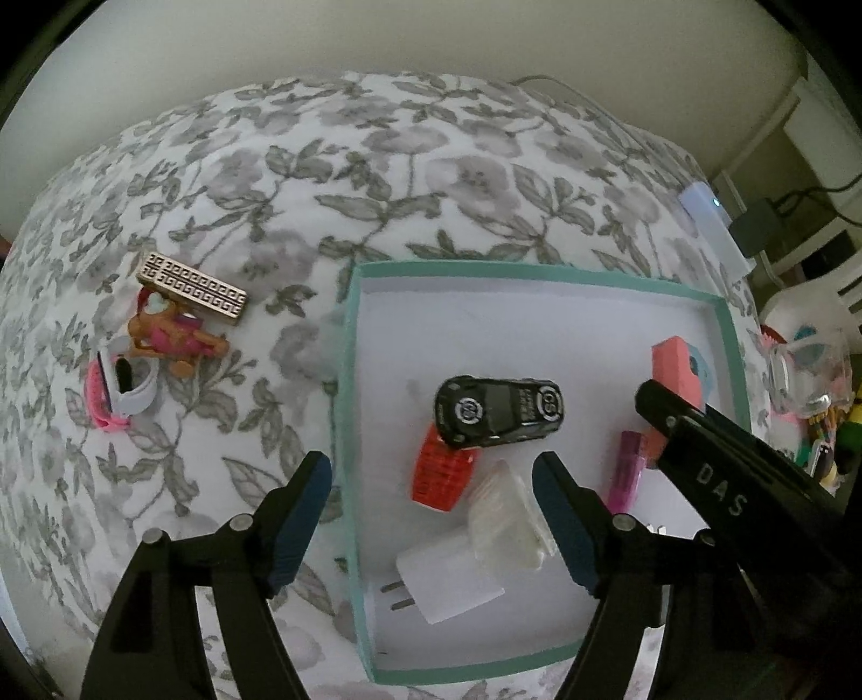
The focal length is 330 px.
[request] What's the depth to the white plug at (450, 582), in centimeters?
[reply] 13.3
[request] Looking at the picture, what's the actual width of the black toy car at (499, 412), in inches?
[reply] 1.2
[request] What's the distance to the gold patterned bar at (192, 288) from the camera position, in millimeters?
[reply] 160
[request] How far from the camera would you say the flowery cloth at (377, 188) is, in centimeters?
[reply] 21.6
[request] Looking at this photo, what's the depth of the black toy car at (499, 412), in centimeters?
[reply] 14.5
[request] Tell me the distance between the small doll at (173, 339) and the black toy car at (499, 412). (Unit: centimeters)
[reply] 18.4
